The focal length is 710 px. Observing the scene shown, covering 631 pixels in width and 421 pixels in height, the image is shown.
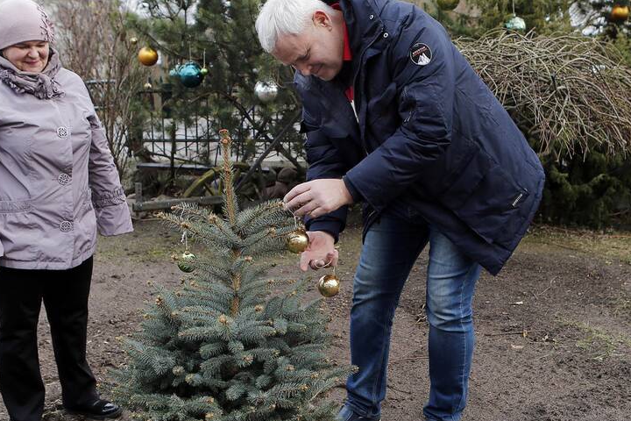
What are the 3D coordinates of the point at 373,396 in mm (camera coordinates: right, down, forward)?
(240, 766, 2930)

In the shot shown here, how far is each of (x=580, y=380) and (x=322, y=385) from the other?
1.90m

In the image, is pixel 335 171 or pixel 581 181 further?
pixel 581 181

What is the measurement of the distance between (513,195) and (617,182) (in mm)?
4648

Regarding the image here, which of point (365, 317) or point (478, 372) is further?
point (478, 372)

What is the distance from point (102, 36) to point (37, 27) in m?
4.83

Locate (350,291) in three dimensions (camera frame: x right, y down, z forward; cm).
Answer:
(24, 57, 495)

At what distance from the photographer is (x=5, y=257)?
103 inches

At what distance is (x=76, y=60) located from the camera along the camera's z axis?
7.11 m

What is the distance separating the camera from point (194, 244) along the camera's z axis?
3.08m

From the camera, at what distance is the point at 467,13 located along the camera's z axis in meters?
6.67

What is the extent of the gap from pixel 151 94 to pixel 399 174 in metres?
5.20

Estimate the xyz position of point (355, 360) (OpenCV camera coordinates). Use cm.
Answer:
(16, 61, 286)

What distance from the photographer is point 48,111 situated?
2.70 meters

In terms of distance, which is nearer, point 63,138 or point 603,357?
point 63,138

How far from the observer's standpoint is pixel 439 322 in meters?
2.61

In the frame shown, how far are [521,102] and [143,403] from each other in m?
3.91

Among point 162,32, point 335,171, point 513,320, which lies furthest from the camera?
point 162,32

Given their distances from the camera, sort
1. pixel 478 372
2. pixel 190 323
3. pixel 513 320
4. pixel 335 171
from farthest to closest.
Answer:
pixel 513 320 → pixel 478 372 → pixel 335 171 → pixel 190 323

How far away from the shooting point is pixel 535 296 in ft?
16.0

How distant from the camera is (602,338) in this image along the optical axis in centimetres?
407

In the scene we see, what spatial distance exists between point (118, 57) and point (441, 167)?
5.37 metres

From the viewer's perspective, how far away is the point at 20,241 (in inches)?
104
